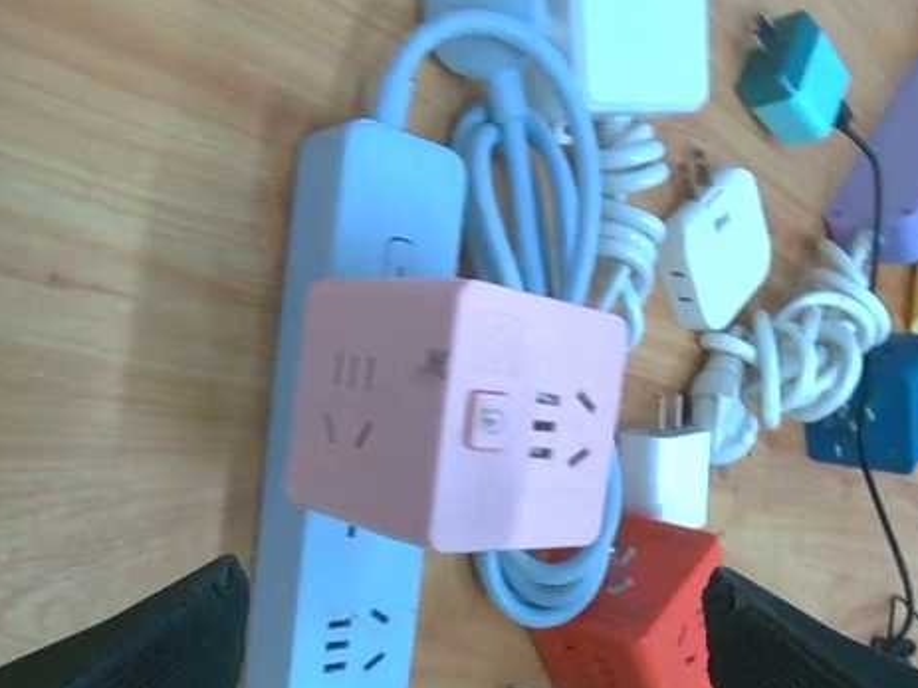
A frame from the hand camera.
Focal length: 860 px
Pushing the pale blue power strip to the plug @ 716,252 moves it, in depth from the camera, farther
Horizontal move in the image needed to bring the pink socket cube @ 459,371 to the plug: right.
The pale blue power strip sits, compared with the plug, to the left in the photo.
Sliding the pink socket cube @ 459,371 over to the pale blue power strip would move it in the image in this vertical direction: up.
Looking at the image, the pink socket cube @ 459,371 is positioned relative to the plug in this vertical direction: down.
